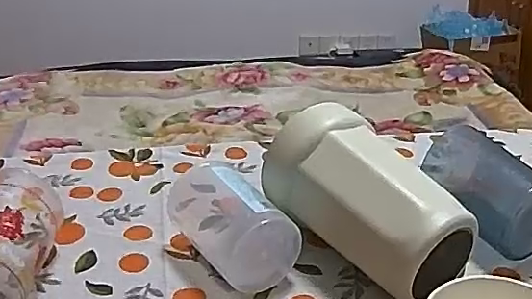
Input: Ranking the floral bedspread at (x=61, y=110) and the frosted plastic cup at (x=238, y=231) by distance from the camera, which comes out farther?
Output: The farther one is the floral bedspread.
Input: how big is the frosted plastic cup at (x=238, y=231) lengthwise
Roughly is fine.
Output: I'd say 10cm.
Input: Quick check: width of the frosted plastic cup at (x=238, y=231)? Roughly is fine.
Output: roughly 5cm
